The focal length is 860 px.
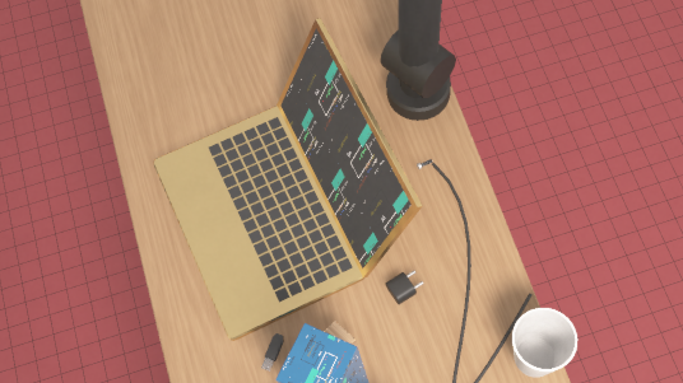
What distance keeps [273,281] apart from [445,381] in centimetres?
27.2

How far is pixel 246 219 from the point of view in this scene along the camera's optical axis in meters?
1.233

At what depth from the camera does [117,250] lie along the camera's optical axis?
7.033 feet

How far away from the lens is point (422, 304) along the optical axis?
1.172m

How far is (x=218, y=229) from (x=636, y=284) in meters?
1.167

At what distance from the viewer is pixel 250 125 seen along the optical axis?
1292 mm

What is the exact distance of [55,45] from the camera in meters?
2.396

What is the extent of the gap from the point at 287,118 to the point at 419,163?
0.206m

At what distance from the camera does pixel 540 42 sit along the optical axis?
227.1 cm

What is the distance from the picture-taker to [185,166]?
4.182 ft

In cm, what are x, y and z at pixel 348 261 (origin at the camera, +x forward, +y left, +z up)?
(119.3, -1.0, -9.7)

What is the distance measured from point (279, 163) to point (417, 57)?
256 millimetres

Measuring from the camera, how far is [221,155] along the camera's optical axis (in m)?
1.275

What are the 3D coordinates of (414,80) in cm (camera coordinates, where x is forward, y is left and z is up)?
(118.9, -10.1, 15.2)

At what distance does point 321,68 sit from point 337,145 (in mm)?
105

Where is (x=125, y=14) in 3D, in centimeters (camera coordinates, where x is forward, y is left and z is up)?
(140.3, 33.9, 27.8)

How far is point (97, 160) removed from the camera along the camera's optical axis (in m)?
2.246
